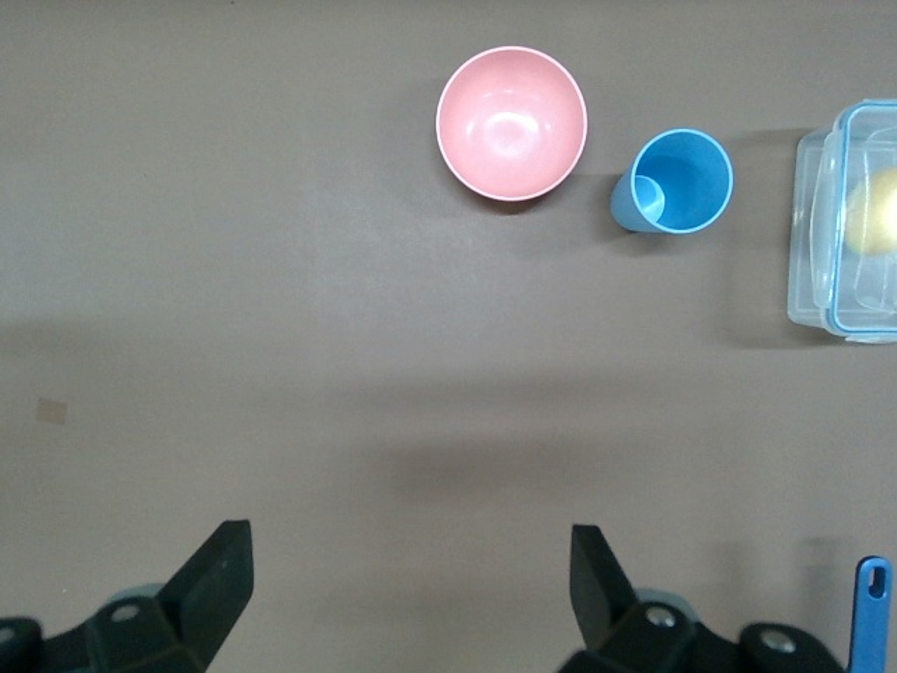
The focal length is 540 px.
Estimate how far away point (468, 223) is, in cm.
54.1
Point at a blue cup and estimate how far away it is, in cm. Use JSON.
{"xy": [674, 189], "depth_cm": 51.3}
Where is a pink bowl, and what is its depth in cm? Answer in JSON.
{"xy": [512, 122], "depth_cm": 52.2}
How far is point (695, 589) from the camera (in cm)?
56.8
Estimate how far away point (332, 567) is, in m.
0.567
